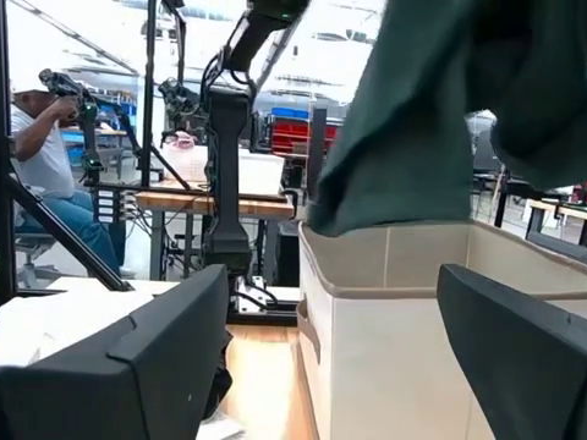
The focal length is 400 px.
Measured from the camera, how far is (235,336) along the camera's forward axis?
2.215ft

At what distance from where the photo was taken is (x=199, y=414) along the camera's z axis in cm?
8.7

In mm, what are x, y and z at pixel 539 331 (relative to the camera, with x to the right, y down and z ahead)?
(42, 19, 67)

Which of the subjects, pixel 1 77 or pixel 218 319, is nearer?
pixel 218 319

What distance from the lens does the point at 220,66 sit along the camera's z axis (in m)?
0.672

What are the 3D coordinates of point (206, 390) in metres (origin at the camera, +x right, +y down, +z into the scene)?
(-0.020, 0.039, 0.090)

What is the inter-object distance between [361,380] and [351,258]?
0.831ft

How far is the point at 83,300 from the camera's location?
454 millimetres

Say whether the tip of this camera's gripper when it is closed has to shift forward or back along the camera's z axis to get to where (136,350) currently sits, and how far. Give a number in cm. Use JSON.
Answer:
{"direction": "back", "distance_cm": 4.7}

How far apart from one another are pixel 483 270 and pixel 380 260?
0.154m

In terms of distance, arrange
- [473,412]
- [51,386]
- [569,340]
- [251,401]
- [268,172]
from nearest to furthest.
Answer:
[51,386] < [569,340] < [473,412] < [251,401] < [268,172]

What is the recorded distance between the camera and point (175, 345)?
7.2 cm

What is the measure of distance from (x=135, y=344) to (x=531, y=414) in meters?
0.070

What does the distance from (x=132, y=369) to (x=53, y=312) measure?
43.9cm

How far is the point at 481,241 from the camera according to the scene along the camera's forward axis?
61.7 cm

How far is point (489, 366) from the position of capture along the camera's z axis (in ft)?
0.268

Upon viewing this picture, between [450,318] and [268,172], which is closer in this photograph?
[450,318]

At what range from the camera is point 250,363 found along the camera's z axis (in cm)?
59.5

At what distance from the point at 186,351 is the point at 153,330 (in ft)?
0.037

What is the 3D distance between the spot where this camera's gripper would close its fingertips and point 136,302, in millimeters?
435

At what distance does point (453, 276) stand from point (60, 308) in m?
0.452

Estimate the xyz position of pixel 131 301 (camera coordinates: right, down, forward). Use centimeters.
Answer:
(-19.8, 9.9, 48.6)

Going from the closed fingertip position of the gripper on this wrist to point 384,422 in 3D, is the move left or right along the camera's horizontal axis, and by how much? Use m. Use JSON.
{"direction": "right", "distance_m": 0.078}

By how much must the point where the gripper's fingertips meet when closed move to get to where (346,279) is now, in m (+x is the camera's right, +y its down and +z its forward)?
(0.071, 0.074, 0.505)

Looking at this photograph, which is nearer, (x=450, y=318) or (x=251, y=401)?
(x=450, y=318)

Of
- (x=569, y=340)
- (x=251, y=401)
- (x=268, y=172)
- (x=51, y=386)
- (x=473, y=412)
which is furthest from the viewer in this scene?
(x=268, y=172)

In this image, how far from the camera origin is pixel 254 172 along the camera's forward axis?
7.554 ft
